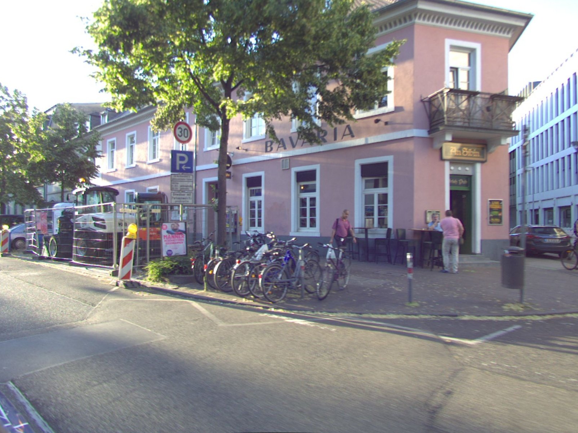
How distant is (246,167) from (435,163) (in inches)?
329

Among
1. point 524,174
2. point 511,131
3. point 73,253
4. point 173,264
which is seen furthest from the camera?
point 73,253

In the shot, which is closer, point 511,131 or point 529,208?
point 529,208

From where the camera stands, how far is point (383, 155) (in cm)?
1255

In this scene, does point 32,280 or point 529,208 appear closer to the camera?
point 529,208

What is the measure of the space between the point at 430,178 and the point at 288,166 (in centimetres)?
568

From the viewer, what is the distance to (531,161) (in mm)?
6765

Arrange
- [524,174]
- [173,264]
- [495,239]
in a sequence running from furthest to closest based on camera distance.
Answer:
[495,239]
[173,264]
[524,174]

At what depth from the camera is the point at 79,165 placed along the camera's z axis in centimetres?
1797

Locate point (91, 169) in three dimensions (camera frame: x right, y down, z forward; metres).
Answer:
(-9.94, -2.30, 17.83)

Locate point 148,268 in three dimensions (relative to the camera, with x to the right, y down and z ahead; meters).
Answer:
(-4.19, 1.50, 10.60)

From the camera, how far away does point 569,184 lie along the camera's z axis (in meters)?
33.9

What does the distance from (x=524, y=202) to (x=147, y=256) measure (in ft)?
32.2

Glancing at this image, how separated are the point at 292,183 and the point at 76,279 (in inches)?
338

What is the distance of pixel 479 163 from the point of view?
12.6m

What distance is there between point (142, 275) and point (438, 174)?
9.77 m

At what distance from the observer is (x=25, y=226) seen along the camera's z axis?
16822mm

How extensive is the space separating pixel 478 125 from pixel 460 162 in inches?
51.8

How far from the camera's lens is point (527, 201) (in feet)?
22.3

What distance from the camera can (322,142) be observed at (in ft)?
38.5

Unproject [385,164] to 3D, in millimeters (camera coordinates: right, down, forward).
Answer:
(3361, -1749, 12635)

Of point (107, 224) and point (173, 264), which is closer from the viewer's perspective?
point (173, 264)

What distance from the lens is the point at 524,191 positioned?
681cm
